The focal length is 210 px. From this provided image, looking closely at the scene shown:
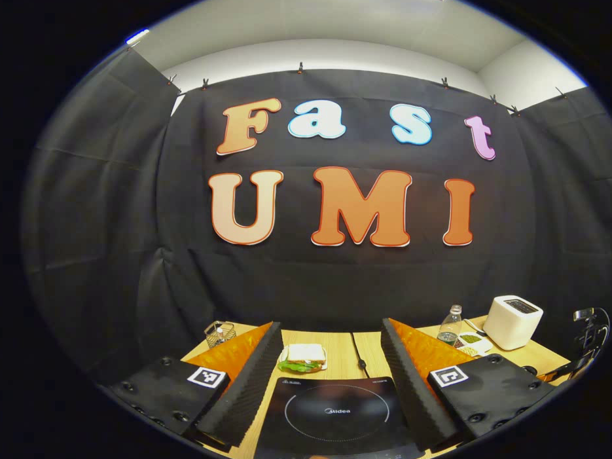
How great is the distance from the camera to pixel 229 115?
81.6 centimetres

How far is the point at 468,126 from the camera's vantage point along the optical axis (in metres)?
0.65

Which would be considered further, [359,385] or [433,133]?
[433,133]

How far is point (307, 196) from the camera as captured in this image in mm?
742

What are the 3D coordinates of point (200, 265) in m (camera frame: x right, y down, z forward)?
(-0.466, 0.177, 0.826)

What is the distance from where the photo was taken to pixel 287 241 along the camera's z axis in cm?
76.0

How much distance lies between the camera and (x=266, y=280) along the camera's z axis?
78.9 centimetres

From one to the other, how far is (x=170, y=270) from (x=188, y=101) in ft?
3.35

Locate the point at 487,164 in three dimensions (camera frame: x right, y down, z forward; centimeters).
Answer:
(80.7, -33.8, 62.8)

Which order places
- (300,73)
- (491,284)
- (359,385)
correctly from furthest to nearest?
(300,73)
(491,284)
(359,385)

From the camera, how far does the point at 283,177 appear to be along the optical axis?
2.469 ft

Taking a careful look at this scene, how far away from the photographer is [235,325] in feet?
2.44

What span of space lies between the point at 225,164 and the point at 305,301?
0.71 m

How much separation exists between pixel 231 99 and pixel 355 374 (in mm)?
1376

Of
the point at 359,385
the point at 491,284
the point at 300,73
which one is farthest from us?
the point at 300,73

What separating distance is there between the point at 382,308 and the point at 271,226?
0.56 m

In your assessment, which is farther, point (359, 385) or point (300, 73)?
point (300, 73)

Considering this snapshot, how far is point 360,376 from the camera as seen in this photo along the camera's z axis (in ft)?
1.40

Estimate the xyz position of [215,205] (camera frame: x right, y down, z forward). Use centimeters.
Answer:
(-37.4, -11.1, 79.5)

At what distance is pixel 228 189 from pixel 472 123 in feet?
3.96

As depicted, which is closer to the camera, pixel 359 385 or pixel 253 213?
pixel 359 385

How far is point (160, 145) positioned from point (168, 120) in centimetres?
19.4

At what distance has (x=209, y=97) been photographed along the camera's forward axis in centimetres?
84.6
